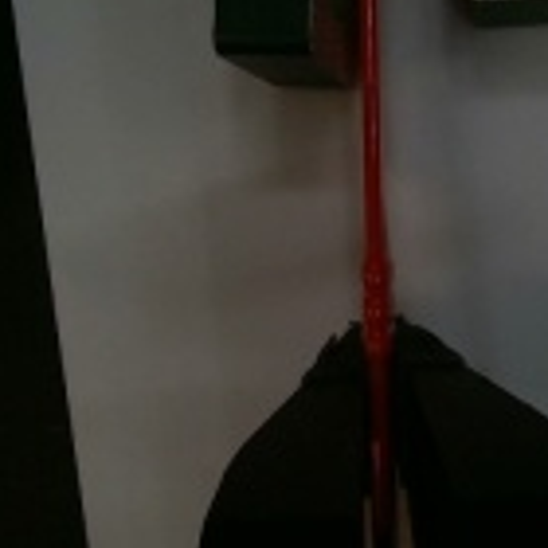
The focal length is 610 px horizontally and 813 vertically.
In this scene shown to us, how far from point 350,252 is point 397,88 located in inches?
1.04

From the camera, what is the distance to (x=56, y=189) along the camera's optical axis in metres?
0.148

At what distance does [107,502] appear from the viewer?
0.492ft

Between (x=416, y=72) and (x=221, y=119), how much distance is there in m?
0.042

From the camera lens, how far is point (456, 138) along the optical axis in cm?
11.5

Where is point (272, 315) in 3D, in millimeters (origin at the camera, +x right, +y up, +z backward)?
(0, -7, -132)

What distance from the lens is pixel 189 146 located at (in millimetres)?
136

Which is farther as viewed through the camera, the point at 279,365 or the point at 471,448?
the point at 279,365

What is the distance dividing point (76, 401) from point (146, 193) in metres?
0.041

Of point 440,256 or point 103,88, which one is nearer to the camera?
point 440,256

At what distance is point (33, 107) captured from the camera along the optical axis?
0.149 m

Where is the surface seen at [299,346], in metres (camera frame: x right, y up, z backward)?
(0.006, -0.011, -0.130)

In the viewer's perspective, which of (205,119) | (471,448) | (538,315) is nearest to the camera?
(471,448)

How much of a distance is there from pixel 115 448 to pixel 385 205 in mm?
76

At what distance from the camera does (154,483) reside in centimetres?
14.5

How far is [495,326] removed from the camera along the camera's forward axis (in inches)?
4.54

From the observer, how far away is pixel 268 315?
13.2cm

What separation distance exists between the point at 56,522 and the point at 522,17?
134 mm

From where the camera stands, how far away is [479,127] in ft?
0.372

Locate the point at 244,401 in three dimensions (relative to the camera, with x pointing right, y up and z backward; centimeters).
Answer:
(-0.6, -2.1, -13.5)

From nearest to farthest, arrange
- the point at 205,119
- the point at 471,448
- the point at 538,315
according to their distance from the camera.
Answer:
the point at 471,448 < the point at 538,315 < the point at 205,119

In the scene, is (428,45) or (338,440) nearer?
(338,440)

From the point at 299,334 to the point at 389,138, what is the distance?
36 millimetres
